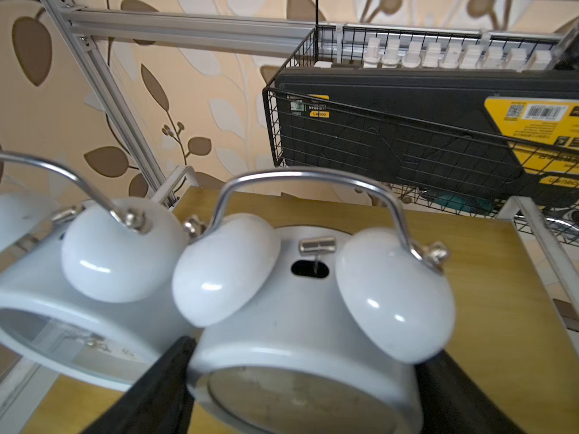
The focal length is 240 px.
Query: How far back from the lens is the twin-bell clock located at (301,300)? In cm, please.
Result: 6.9
Query: Determine whether the shelf located at (490,300) is located at a distance greater than 30 cm from the camera. True or false?
Result: false
Query: How far apart are the shelf located at (490,300) and the twin-bell clock located at (301,300) in real space, point to point? In cm, please.
Result: 15.6
Query: i need the depth for the spot at pixel (49,89)
In cm, please.
Result: 46.6
Query: Which is the closer of the two, the spot at pixel (414,219) or the spot at pixel (32,369)?
Result: spot at pixel (32,369)
Query: Guess how far the spot at pixel (248,110) is from the lens. In cm, please.
Result: 44.2
Query: Please tell me the depth of the spot at pixel (411,51) as seen from the camera. In cm, please.
Result: 18.8
